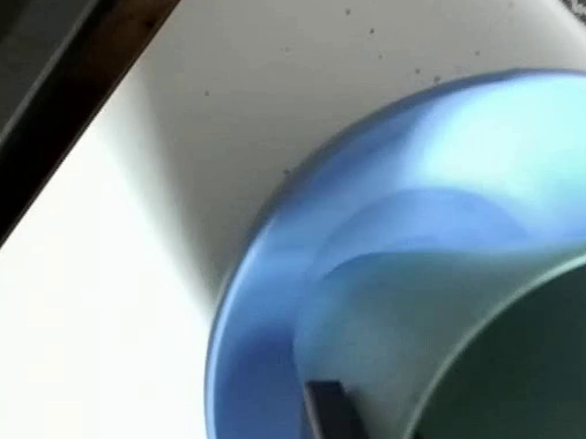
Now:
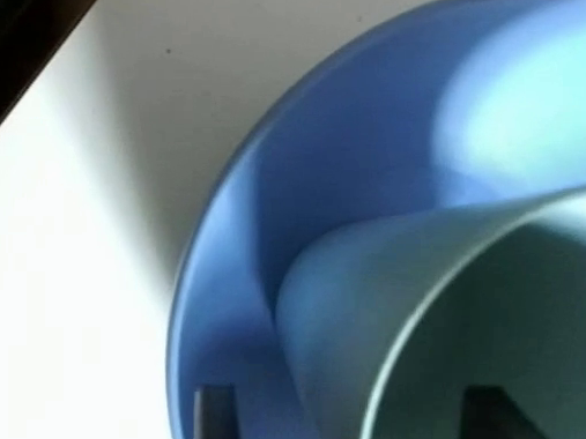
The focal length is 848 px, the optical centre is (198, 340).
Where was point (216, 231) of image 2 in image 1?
[247, 282]
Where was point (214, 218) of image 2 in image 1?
[245, 275]
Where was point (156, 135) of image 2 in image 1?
[197, 171]
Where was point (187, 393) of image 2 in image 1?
[223, 411]
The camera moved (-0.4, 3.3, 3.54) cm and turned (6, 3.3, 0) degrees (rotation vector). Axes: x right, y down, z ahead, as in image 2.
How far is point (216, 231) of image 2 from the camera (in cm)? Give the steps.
Same point in image 1: (247, 282)
Lens distortion: small
Corrected for the turn = (247, 282) rotated by (-6, -3.3, 0) degrees = (198, 371)
Shift in y = 371 − 231 = 140 px
Pixels from centre = 371 − 340 = 31 px
Depth = (focal length × move down − pixels from centre × move ahead) ÷ shift = (848 × 3.3 − 31 × 3.54) ÷ 140 = (2798.4 − 109.74) ÷ 140 = 2688.66 ÷ 140 = 19.2 cm
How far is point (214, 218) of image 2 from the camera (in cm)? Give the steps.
Same point in image 1: (245, 275)
Lens distortion: small
Corrected for the turn = (245, 275) rotated by (-6, -3.3, 0) degrees = (196, 364)
Shift in y = 364 − 218 = 146 px
Pixels from centre = 364 − 340 = 24 px
Depth = (focal length × move down − pixels from centre × move ahead) ÷ shift = (848 × 3.3 − 24 × 3.54) ÷ 146 = (2798.4 − 84.96) ÷ 146 = 2713.44 ÷ 146 = 18.6 cm
